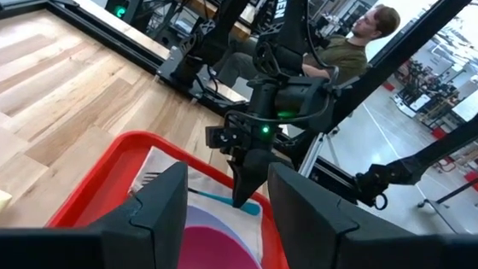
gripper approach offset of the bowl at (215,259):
16.5 cm
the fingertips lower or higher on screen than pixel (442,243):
Higher
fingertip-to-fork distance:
42.8 cm
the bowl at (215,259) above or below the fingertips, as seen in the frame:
Below
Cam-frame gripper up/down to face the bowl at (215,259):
Down
